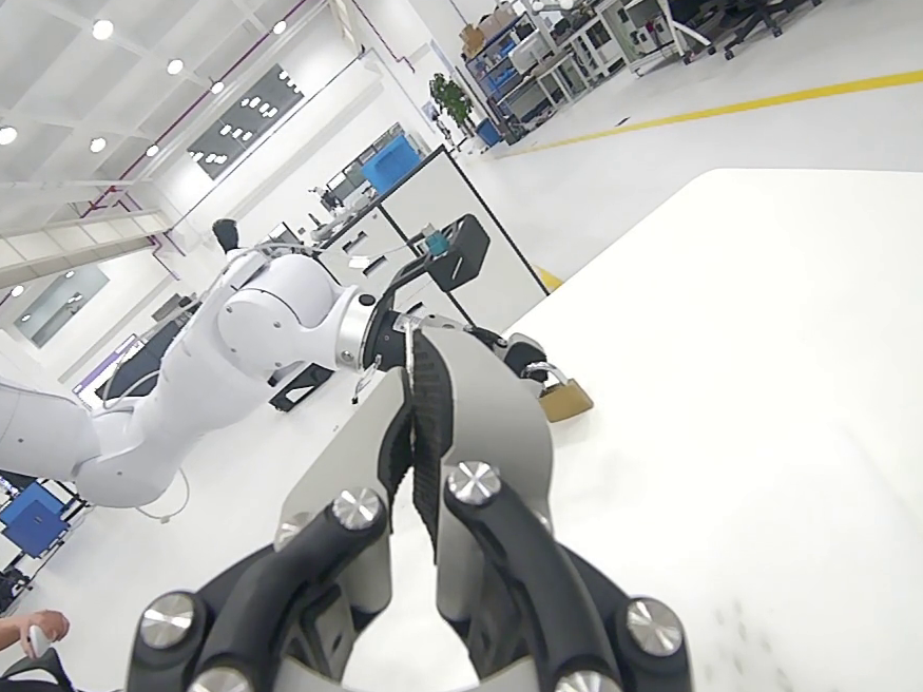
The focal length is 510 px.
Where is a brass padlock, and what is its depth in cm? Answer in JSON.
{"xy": [565, 399], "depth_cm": 45.2}
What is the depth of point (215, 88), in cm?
618.6
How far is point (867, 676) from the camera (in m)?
0.18
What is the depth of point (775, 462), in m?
0.28
